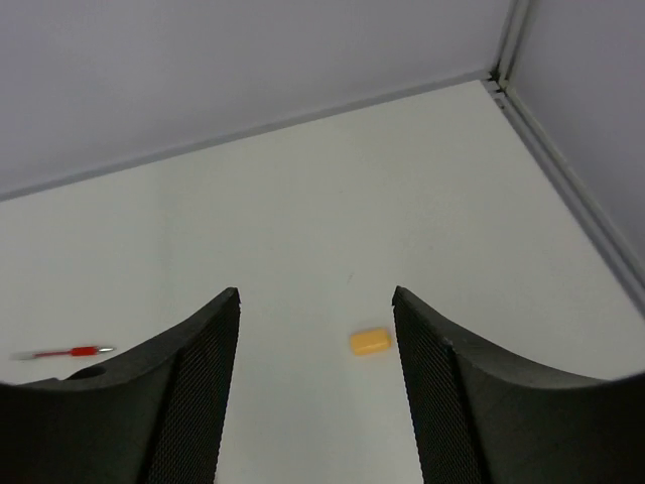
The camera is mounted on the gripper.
The spot at x=334, y=384 sits 42.0 cm from the camera.
The distance of the spot at x=334, y=384 from the spot at x=294, y=292 is about 11.8 cm.
Looking at the spot at x=89, y=65 and the spot at x=275, y=359, what sits nearer the lens is the spot at x=275, y=359.
In this image, the depth of the spot at x=169, y=268 is roughly 52.0 cm.
The distance between the lens and the spot at x=37, y=142 is 58.7 cm.
From the lens, the spot at x=95, y=382 is about 6.4 cm away.
